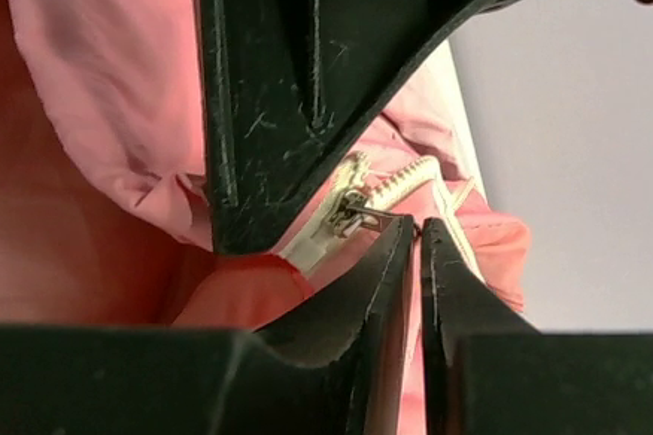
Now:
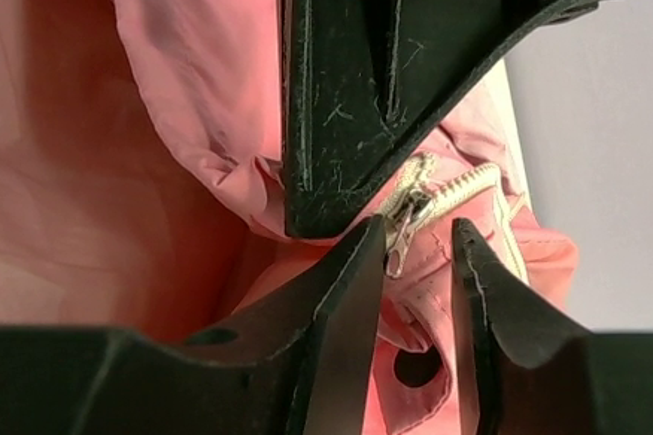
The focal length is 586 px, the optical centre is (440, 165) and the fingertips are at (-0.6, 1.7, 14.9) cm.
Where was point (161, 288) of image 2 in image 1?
[88, 311]
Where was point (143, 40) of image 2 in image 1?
[47, 53]
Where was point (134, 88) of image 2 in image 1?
[41, 105]
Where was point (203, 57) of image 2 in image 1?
[117, 65]
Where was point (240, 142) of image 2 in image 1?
[164, 153]
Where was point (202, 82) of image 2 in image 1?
[117, 93]
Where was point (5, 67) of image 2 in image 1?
out of view
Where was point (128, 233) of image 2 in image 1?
[49, 256]
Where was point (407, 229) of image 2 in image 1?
[344, 233]
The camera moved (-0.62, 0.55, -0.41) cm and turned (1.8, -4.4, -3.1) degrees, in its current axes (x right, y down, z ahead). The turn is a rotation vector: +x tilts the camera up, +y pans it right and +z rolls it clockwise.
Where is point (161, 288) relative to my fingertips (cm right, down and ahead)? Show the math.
Same point in image 1: (88, 311)
Lens distortion: small, but the parallax is too slight for a reliable depth
Depth by eye ≈ 19.5 cm
Right of the camera = (x - centre x) * depth / focal length = (161 - 440) * 19.5 / 586 = -9.3 cm
Down from the camera = (y - centre y) * depth / focal length = (288 - 165) * 19.5 / 586 = 4.1 cm
From the fingertips = (right, down, depth) - fingertips = (-9.3, 4.1, 19.5) - (-0.6, 1.7, 14.9) = (-8.7, 2.4, 4.6) cm
Between the fingers? no
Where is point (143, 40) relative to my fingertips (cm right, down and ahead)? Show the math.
Same point in image 1: (47, 53)
Lens distortion: small, but the parallax is too slight for a reliable depth
Depth by eye ≈ 16.9 cm
Right of the camera = (x - centre x) * depth / focal length = (143 - 440) * 16.9 / 586 = -8.6 cm
Down from the camera = (y - centre y) * depth / focal length = (40 - 165) * 16.9 / 586 = -3.6 cm
From the fingertips = (right, down, depth) - fingertips = (-8.6, -3.6, 16.9) - (-0.6, 1.7, 14.9) = (-8.0, -5.3, 2.0) cm
Between the fingers? no
